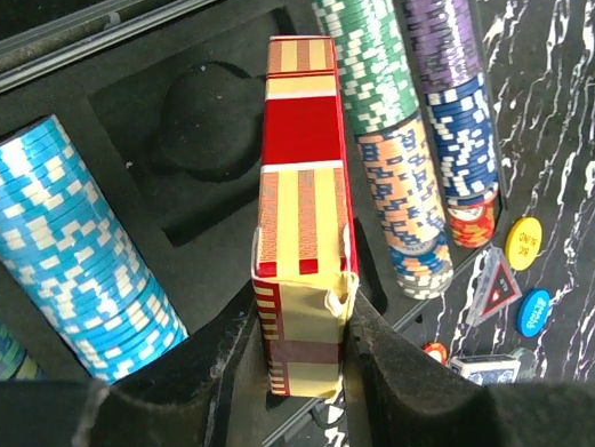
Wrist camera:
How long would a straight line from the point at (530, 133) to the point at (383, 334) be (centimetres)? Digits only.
38.7
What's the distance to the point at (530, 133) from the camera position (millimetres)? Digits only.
421
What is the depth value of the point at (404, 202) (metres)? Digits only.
0.254
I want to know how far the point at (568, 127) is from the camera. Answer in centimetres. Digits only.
45.4
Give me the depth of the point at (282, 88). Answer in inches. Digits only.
5.3
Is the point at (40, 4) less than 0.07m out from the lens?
No
